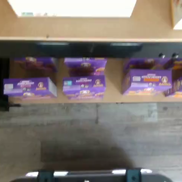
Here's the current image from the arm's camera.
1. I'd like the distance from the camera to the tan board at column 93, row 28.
29.3cm
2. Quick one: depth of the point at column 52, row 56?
34.8cm
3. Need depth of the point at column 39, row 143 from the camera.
98.1cm
